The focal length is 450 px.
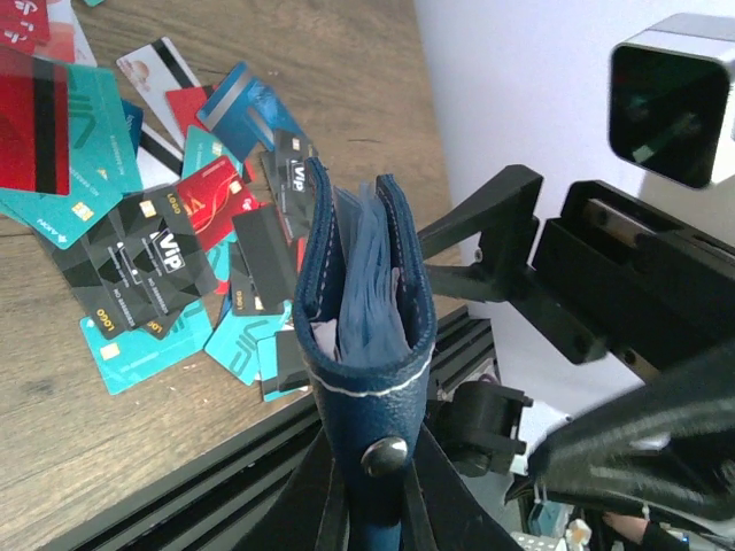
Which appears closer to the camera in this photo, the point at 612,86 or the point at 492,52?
the point at 612,86

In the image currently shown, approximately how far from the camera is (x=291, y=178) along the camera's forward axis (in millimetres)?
439

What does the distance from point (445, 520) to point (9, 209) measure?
0.307 meters

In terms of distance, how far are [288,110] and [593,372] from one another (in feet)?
1.941

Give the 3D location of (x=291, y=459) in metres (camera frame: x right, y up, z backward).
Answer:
(-0.073, -0.162, -0.404)

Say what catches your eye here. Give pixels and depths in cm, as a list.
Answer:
- card holder (362, 334): 6.4 cm

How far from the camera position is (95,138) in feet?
0.980

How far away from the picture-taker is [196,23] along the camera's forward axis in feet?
1.227

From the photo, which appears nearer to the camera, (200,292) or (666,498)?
(666,498)

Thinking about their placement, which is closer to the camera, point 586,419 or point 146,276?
point 586,419

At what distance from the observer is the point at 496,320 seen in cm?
77.6

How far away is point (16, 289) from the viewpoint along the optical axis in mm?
258

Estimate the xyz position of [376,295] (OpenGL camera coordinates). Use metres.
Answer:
(0.001, -0.003, -0.070)

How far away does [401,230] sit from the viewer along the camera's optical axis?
0.269 ft

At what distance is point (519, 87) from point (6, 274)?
2.210 ft

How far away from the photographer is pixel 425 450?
0.242 ft

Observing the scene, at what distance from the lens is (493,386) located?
17.73 inches

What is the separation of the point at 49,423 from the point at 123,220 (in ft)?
0.439
